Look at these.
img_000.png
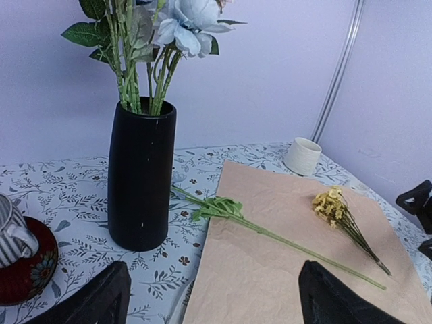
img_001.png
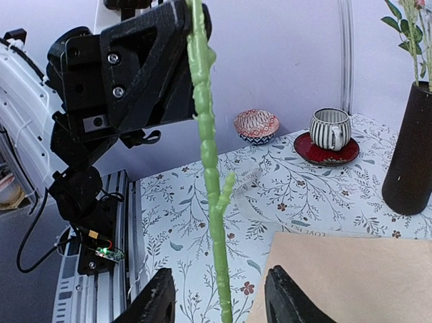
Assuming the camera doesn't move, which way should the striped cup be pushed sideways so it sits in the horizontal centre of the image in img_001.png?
left
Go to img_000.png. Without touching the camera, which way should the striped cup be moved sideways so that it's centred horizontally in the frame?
right
